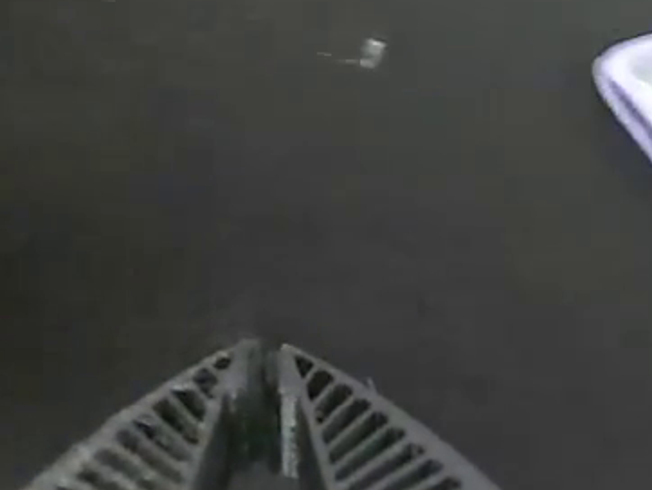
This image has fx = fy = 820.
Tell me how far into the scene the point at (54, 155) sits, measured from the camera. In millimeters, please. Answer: 274mm
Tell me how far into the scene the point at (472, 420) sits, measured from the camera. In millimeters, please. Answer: 259mm
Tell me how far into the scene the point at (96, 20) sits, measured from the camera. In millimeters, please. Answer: 310mm
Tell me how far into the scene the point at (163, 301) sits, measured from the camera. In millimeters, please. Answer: 255mm
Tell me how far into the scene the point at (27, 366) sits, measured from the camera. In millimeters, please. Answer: 235mm
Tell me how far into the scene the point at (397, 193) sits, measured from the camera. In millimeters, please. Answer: 299mm
